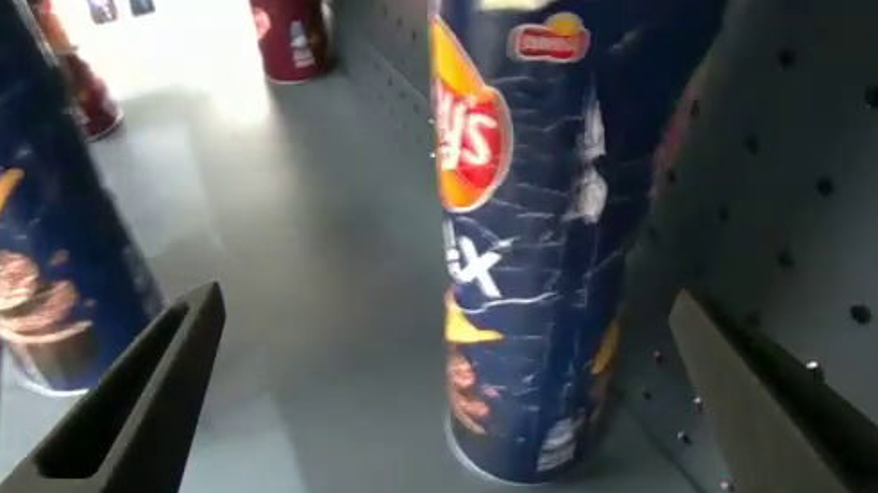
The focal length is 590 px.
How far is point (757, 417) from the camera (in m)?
0.092
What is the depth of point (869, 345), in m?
0.156
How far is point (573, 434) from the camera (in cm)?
22.8
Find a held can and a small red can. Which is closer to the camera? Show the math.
Held can: pixel (20, 215), depth ≈ 18.5 cm
Small red can: pixel (292, 36), depth ≈ 48.9 cm
Compare the depths: 18.5 < 48.9
Closer to the camera: held can
